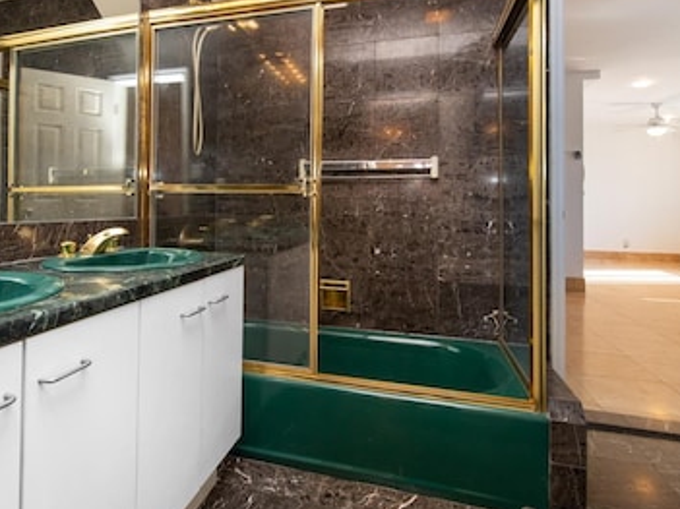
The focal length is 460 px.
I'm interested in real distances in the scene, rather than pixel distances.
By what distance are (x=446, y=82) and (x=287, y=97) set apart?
2.83 ft

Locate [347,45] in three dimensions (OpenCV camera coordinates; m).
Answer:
(0.02, -1.20, 2.53)

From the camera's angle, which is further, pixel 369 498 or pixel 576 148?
pixel 576 148

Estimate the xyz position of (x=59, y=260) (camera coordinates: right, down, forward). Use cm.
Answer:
(-92, 2, 138)

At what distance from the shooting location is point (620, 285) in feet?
20.5

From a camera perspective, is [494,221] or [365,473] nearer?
[365,473]

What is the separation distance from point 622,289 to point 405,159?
4542 mm

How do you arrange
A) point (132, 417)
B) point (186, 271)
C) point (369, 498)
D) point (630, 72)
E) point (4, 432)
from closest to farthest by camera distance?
point (4, 432), point (132, 417), point (186, 271), point (369, 498), point (630, 72)

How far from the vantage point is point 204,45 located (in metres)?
2.15

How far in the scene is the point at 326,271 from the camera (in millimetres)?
2671

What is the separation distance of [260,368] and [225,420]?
1.05 ft

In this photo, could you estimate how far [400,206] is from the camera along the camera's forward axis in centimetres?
258

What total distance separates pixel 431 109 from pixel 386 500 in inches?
72.7

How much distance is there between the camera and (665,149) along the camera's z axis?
8.47 metres

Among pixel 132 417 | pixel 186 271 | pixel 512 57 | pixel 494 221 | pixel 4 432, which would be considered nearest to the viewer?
pixel 4 432

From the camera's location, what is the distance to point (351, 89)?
2.56 meters

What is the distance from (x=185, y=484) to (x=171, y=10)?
181 cm

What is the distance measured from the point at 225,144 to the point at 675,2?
3.43 metres

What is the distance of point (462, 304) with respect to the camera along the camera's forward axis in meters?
2.56

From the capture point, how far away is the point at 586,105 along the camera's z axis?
661 centimetres

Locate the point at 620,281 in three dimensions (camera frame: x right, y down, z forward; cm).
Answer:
(348, 28, 653)

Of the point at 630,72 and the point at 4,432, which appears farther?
the point at 630,72

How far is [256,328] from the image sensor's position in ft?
6.98
